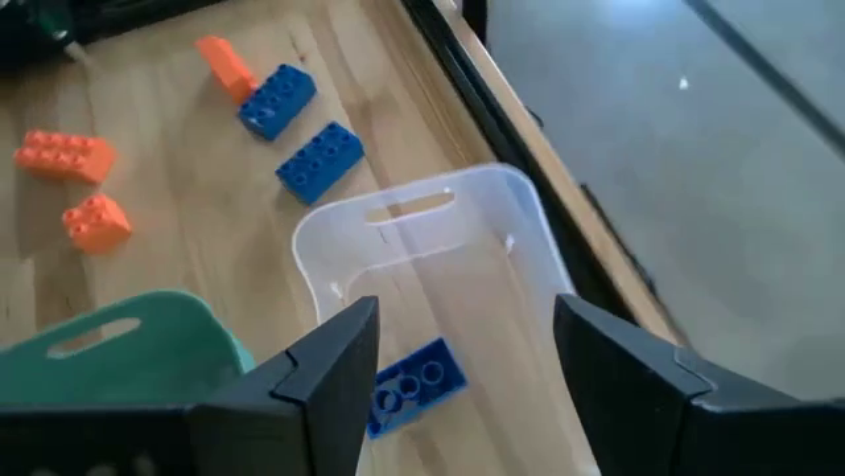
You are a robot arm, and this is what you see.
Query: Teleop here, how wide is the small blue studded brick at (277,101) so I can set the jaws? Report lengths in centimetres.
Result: I'd put it at 3.6 centimetres.
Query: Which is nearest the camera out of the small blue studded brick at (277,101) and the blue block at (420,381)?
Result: Pretty sure it's the blue block.
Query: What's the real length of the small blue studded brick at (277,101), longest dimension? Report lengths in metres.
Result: Best guess, 0.066 metres.
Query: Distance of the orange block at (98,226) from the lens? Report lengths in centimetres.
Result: I'd say 31.5 centimetres.
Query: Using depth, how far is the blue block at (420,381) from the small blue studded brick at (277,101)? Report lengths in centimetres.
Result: They're about 25.3 centimetres apart.
